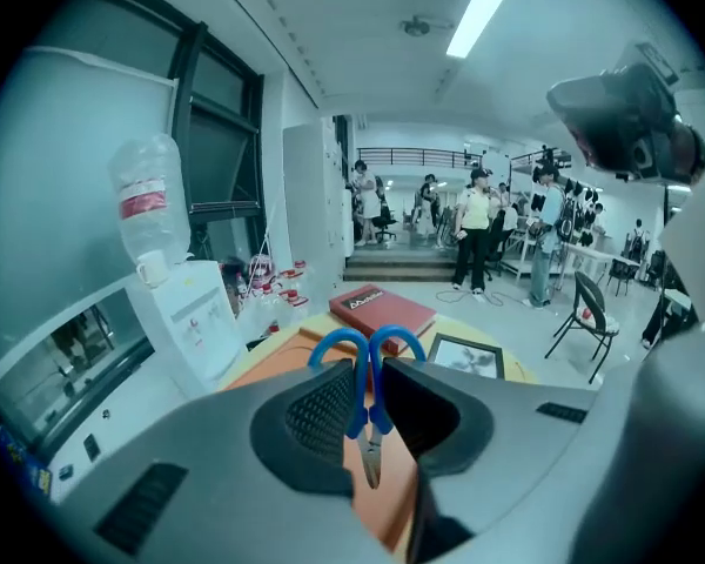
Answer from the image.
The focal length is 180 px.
How far from point (294, 268) is point (336, 316)?
1: 1.28 m 2: 0.68 m
1
What's the as-the-crow-flies distance from point (472, 282) to point (489, 317)?
1: 1.32 m 2: 0.32 m 3: 0.65 m
3
How far is point (336, 316) from me, looking through this camera?
1: 0.49 m 2: 0.85 m
1
what is distance of point (367, 272) to the camera
1: 2.49 m 2: 1.68 m 3: 1.14 m 4: 3.68 m
1
From where this photo was taken, how far away is point (338, 321)?
1: 0.30 m 2: 0.73 m 3: 0.47 m 4: 0.19 m
3
Which is at less depth: point (489, 317) or point (526, 291)?
1: point (526, 291) 2: point (489, 317)
2
Estimate the distance from the camera to point (472, 282).
1: 2.04 m 2: 4.16 m 3: 1.00 m
1
